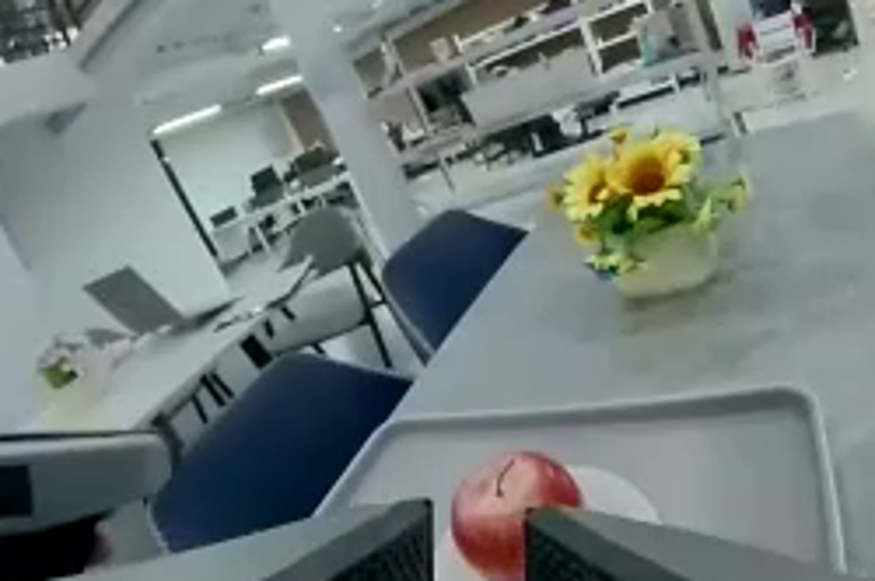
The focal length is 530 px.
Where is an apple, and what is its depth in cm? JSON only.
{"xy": [491, 498], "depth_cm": 27.5}
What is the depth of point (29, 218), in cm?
416.4
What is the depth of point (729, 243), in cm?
61.7
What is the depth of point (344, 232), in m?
2.068
